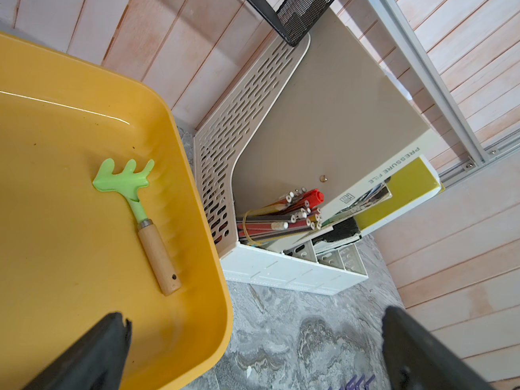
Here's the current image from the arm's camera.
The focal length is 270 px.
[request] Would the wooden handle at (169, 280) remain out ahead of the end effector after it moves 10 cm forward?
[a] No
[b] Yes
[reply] b
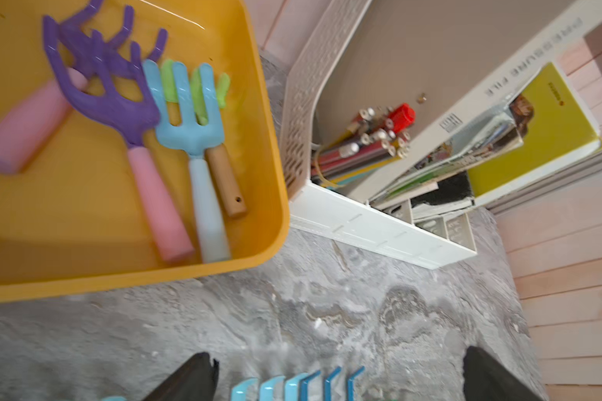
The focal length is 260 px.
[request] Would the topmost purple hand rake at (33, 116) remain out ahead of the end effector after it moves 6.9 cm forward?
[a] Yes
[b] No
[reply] a
